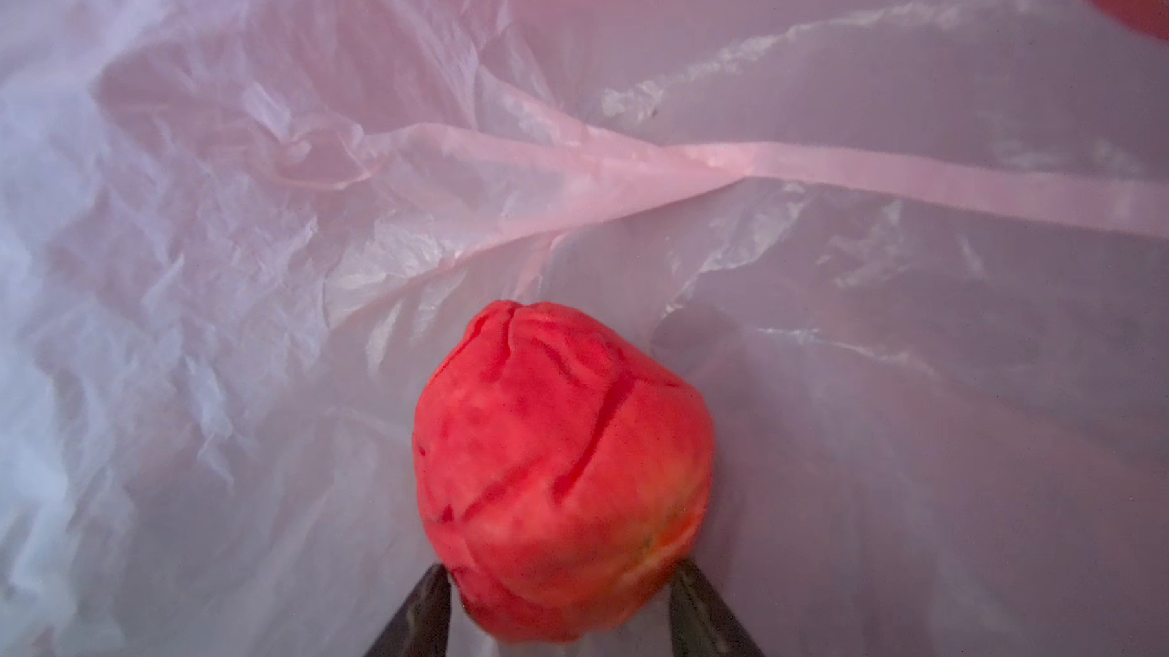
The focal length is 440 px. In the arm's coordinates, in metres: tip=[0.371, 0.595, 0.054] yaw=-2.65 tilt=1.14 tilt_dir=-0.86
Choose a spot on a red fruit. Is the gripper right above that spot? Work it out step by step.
Red fruit: pixel (561, 461)
Where the gripper would land: (548, 590)
Error right in the image ≈ 0.013 m
Error up in the image ≈ 0.017 m
Image right, in the arm's axes = (cos(yaw), sin(yaw)) = (cos(-2.65), sin(-2.65)) = (-0.882, -0.472)
Image up, in the arm's axes = (-sin(yaw), cos(yaw)) = (0.472, -0.882)
Move = error right * image right + error up * image up = 0.013 * (-0.882, -0.472) + 0.017 * (0.472, -0.882) = (-0.003, -0.021) m
Goal = tip + move = (0.371, 0.595) + (-0.003, -0.021) = (0.368, 0.574) m
Distance to move = sqrt((-0.003)^2 + (-0.021)^2) = 0.021 m
Lined up (within 0.02 m)? 0.021 >= 0.02, so no
